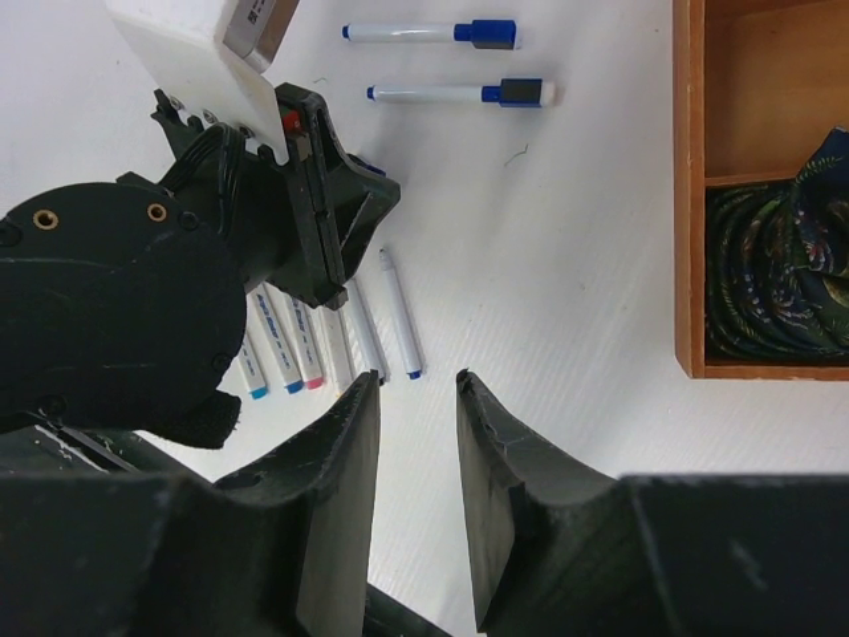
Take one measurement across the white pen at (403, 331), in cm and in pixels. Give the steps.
Physical size ≈ 8.4 cm
Opposite edges: (382, 248), (416, 378)
Size in the image = √((416 − 382)² + (378 − 248)²) = 134 px
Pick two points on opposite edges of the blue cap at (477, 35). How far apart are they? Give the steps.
Physical size ≈ 3.5 cm
Opposite edges: (454, 35), (516, 35)
Size in the image = 516 − 454 = 62 px
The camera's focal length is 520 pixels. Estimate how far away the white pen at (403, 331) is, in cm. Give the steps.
Depth = focal length × physical size ÷ size in the image = 520 × 8.4 ÷ 134 = 32.6 cm
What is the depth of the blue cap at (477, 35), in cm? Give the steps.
Depth = focal length × physical size ÷ size in the image = 520 × 3.5 ÷ 62 = 29.4 cm
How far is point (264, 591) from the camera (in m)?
0.050
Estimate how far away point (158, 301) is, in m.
0.118
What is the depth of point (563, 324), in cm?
30.2
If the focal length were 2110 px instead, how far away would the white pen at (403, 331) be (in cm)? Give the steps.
Depth = focal length × physical size ÷ size in the image = 2110 × 8.4 ÷ 134 = 132.3 cm
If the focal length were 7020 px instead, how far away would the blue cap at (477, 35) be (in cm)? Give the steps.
Depth = focal length × physical size ÷ size in the image = 7020 × 3.5 ÷ 62 = 396.3 cm
